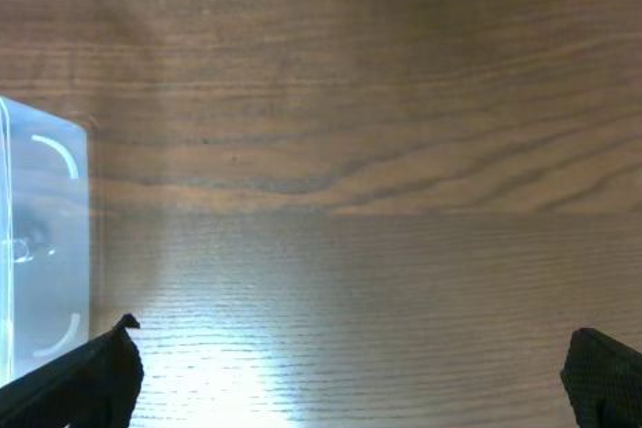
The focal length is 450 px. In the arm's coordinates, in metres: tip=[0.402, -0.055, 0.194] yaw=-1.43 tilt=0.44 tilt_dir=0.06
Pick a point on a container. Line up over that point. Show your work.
Container: at (30, 154)
Spot straight below the gripper: (337, 257)
Offset right in the image: about -0.201 m
Offset up in the image: about 0.066 m
Image right, in the arm's axes = (cos(yaw), sin(yaw)) = (cos(-1.43), sin(-1.43)) = (0.140, -0.990)
Image up, in the arm's axes = (-sin(yaw), cos(yaw)) = (0.990, 0.140)
Move = offset right * image right + offset up * image up = -0.201 * (0.140, -0.990) + 0.066 * (0.990, 0.140) = (0.037, 0.208) m
Goal = tip + move = (0.402, -0.055) + (0.037, 0.208) = (0.439, 0.153) m
Length of the move = sqrt(0.037^2 + 0.208^2) = 0.211 m
Lined up already (within 0.02 m)? 0.211 >= 0.02, so no
